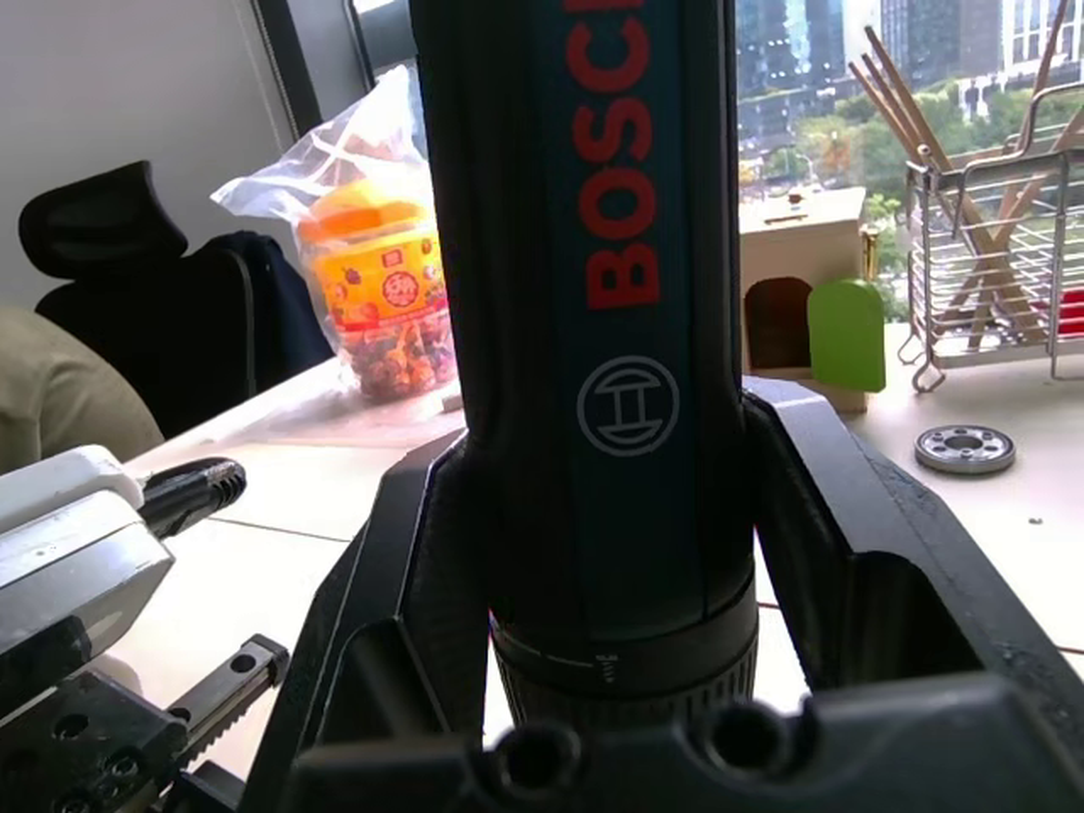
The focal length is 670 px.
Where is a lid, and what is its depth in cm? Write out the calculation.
Position in the image: (359, 207)
Opposite edges: (358, 182), (366, 231)
Apparent span = √((366 − 358)² + (231 − 182)²) = 50 px
Real span ≈ 4.5 cm
Distance = focal length × real span ÷ apparent span = 670 × 4.5 ÷ 50 = 60.3 cm
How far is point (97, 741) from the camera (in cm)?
13.6
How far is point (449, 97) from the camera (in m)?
0.065
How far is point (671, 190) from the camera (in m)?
0.065
